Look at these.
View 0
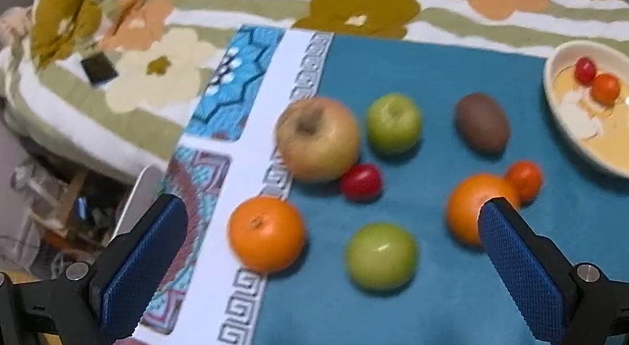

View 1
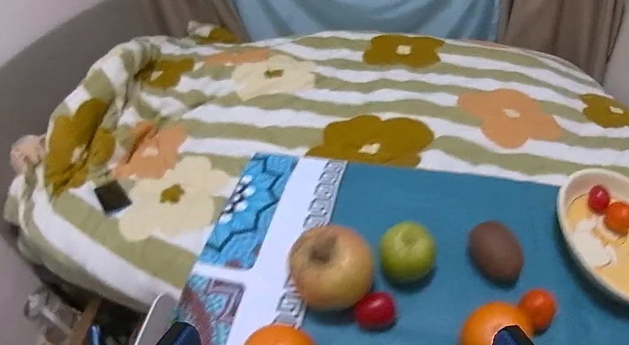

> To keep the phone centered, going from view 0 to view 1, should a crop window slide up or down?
down
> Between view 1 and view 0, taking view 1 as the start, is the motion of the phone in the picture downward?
no
